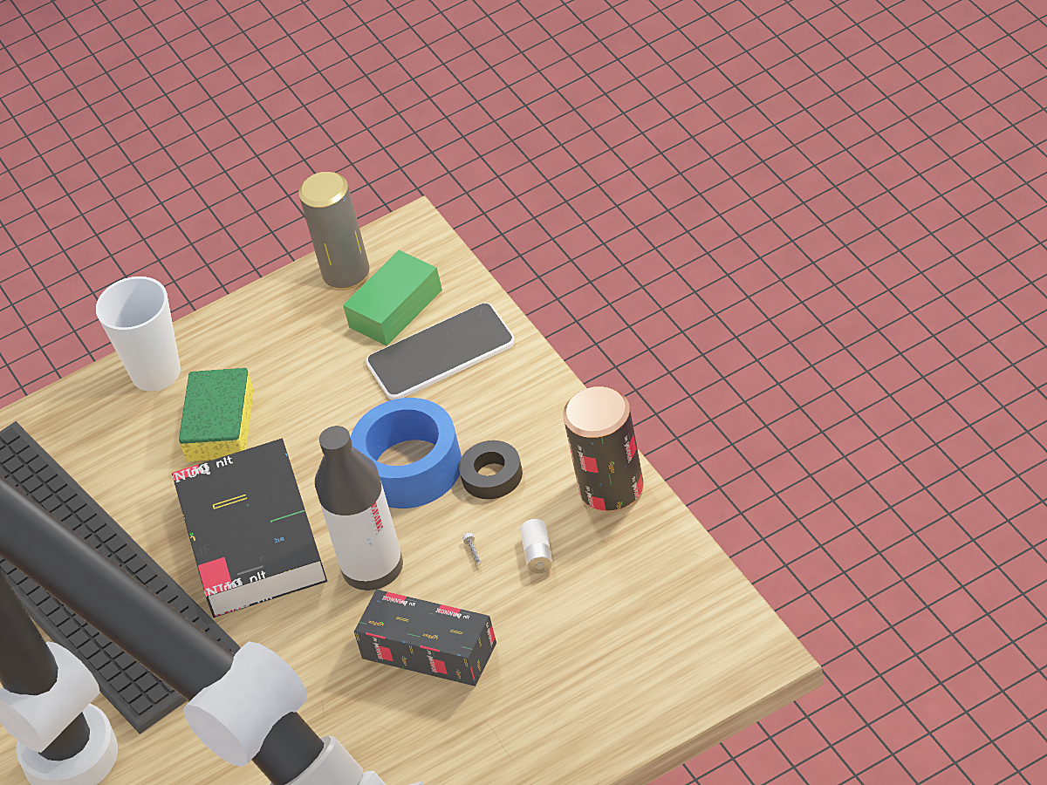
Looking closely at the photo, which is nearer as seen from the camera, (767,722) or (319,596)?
(319,596)

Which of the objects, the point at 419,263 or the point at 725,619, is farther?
the point at 419,263

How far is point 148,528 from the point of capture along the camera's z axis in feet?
10.429

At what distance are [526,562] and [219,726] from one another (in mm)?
569

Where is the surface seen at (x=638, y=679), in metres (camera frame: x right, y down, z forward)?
(0.110, 0.274, 2.956)

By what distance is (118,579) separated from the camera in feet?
8.571

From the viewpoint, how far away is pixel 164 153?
454.4 centimetres

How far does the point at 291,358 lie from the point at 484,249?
40.60 inches

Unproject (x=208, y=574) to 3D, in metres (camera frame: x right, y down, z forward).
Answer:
(-0.314, 0.181, 3.079)

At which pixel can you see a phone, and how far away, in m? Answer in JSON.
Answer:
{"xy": [440, 351], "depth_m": 3.273}

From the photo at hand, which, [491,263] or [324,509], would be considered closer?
[324,509]

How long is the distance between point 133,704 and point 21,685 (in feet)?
0.531

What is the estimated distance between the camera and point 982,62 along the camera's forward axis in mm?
4412

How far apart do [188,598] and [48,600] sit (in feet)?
0.477

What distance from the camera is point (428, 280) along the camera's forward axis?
3.316m

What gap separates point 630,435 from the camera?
3.041m

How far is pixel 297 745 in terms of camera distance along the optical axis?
8.460 ft

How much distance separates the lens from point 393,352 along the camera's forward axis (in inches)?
129.20
